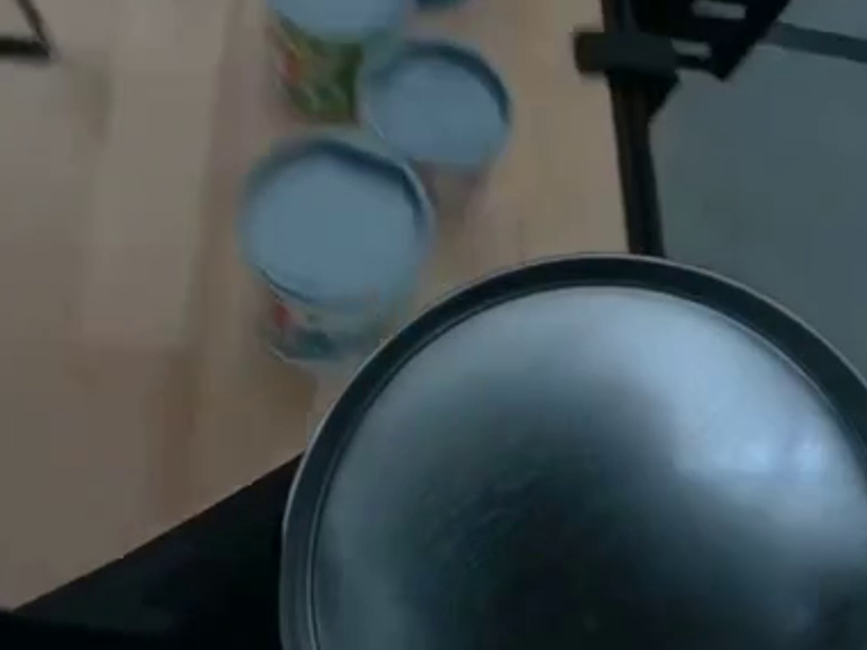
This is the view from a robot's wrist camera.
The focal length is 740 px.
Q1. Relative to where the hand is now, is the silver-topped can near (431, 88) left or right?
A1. left

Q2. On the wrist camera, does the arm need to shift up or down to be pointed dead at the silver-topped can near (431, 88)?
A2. up

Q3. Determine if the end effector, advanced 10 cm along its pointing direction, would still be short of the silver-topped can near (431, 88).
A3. Yes.

